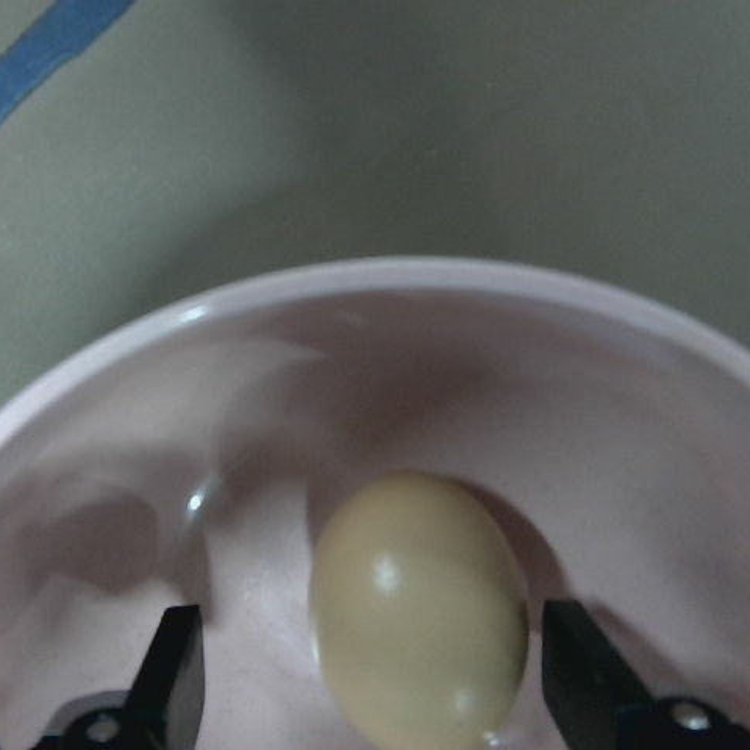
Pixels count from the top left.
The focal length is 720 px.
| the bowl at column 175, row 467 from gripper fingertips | 5.7cm |
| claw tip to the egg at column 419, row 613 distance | 3.3cm |
